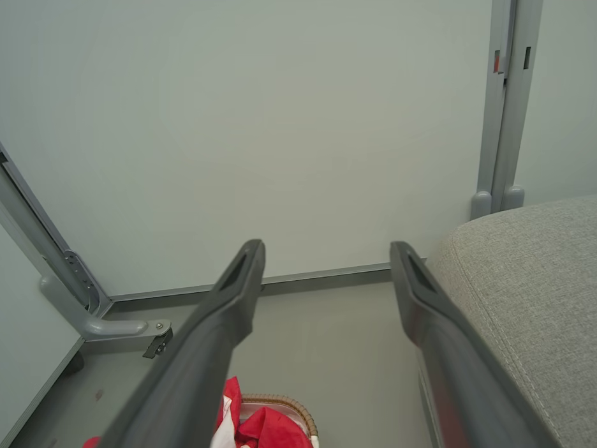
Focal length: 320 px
which of the surface at (235, 424) and the surface at (173, 193) does the camera see from farther away
1) the surface at (173, 193)
2) the surface at (235, 424)
1) the surface at (173, 193)
I want to know how far the surface at (358, 426) is from the camera.
1) 13.1 cm
2) 51.4 cm
3) 25.9 cm
4) 6.6 cm
2) 51.4 cm
distance the surface at (80, 358) and the surface at (235, 424)
1) 57.8 cm
2) 29.7 cm
1) 57.8 cm
Tell me the distance between the camera and the surface at (209, 376).
1) 7.0 cm
2) 3.3 cm
3) 1.6 cm
4) 14.9 cm
1) 7.0 cm
distance the surface at (173, 193) and the surface at (201, 74)
1) 5.7 cm
2) 25.5 cm
3) 15.5 cm
4) 9.4 cm
2) 25.5 cm
